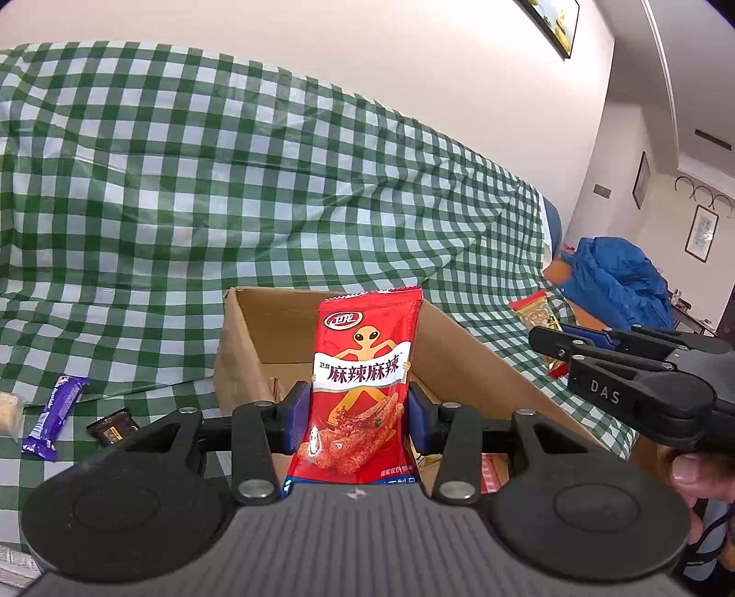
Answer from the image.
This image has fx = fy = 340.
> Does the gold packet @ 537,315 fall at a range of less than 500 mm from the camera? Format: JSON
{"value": true}
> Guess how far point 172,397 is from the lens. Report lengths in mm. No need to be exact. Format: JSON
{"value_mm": 340}
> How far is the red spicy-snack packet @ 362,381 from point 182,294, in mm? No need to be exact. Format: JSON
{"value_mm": 456}
